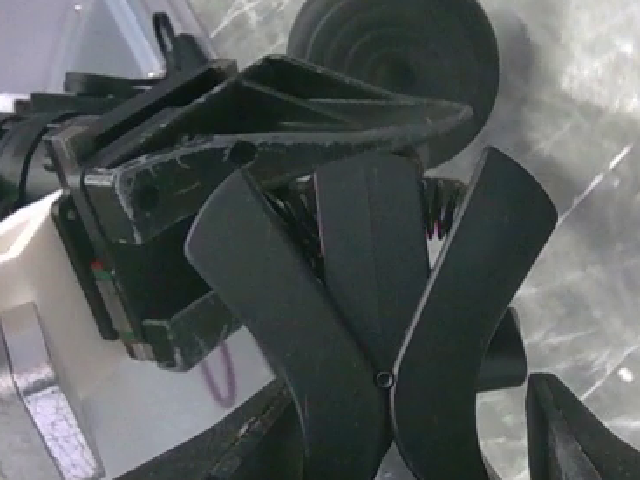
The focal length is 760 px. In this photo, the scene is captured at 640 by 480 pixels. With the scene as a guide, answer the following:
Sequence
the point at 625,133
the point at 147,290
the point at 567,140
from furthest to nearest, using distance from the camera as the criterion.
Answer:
the point at 567,140
the point at 625,133
the point at 147,290

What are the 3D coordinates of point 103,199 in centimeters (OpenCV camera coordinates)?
(-5.8, -1.1, 22.2)

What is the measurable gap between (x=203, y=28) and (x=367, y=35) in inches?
11.60

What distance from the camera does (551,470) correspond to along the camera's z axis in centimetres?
10.5

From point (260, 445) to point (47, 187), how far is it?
189 mm

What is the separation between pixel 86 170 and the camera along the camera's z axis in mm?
226

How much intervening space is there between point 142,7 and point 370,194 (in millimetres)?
662

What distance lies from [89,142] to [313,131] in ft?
0.215

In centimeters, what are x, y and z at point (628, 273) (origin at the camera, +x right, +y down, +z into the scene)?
(15.4, 1.6, 35.8)

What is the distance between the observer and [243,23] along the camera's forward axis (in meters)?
0.607

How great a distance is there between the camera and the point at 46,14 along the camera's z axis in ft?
2.761

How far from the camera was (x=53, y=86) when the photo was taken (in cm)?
89.6

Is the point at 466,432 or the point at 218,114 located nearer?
the point at 466,432

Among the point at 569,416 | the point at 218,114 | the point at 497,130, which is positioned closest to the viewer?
the point at 569,416

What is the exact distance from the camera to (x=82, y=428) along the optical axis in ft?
0.689

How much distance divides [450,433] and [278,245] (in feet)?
0.124

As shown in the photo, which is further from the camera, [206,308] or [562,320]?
[562,320]

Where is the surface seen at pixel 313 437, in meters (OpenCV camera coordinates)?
(-0.001, 0.030, 0.115)

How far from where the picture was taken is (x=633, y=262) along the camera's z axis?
1.167 ft

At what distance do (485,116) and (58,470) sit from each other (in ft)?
0.863

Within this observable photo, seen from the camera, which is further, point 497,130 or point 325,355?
point 497,130

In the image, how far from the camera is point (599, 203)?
1.213ft

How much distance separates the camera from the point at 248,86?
0.271 meters
